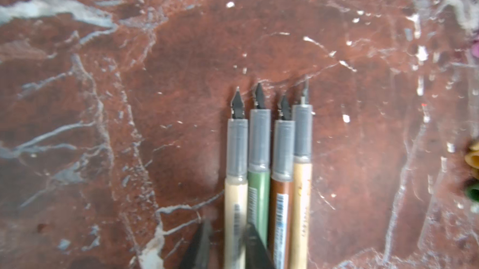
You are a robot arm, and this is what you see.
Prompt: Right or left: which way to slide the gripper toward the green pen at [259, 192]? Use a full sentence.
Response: To center on the green pen at [259, 192], the arm must translate right.

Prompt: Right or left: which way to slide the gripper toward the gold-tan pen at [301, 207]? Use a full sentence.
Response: To center on the gold-tan pen at [301, 207], the arm must translate right.

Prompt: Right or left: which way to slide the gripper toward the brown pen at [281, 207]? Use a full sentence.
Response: To center on the brown pen at [281, 207], the arm must translate right.

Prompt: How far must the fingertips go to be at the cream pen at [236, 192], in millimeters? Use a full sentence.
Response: Measured from the fingertips, the cream pen at [236, 192] is 21 millimeters away.

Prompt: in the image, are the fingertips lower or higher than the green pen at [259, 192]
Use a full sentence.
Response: The fingertips are lower in the image.

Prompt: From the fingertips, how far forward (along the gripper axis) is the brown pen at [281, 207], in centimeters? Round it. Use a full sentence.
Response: The forward offset of the brown pen at [281, 207] from the gripper's fingertips along the gripper's pointing direction is 1 centimeter.

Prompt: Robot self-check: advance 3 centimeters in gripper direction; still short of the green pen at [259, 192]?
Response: no

